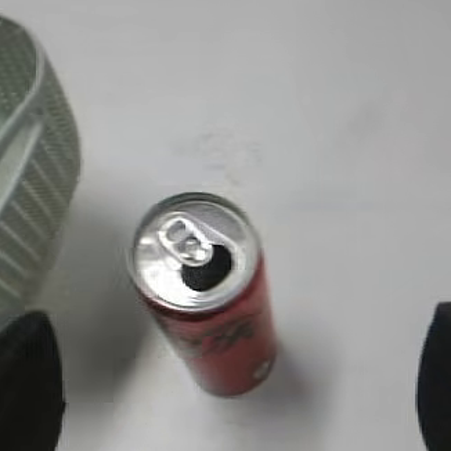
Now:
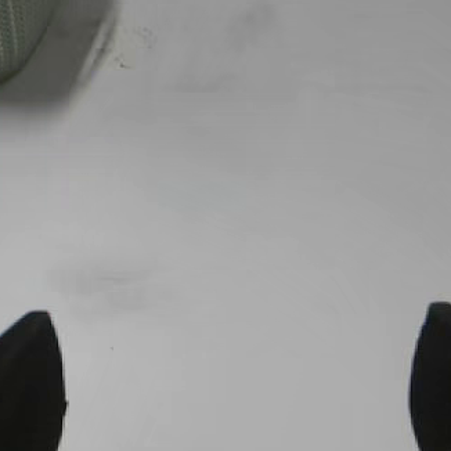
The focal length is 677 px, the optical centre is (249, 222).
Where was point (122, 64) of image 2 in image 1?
[234, 180]
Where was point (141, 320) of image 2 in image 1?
out of view
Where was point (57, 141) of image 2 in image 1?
hidden
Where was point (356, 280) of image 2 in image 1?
out of view
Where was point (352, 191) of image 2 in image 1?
out of view
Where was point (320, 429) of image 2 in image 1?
out of view
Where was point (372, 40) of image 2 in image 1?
out of view
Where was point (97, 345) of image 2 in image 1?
out of view
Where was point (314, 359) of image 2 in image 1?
out of view
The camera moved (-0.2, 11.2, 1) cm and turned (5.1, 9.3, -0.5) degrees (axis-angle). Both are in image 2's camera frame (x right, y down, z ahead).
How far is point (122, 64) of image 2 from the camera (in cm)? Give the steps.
Match in image 1: (234, 180)
Lens distortion: small
Corrected for the turn = (234, 180) rotated by (-5.1, -9.3, 0.5) degrees = (123, 240)
Parallax in y = 240 - 64 = 176 px
Pixels from centre = 240 - 222 = 18 px
Depth = (focal length · move down - pixels from centre · move ahead) / parallax = (677 · 11.2 - 18 · 1) / 176 = (7582.4 - 18) / 176 = 7564.4 / 176 = 43.0 cm
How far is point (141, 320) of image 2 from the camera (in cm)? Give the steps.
Match in image 1: out of view, so can't triangulate
Estimated depth ≈ 33.8 cm
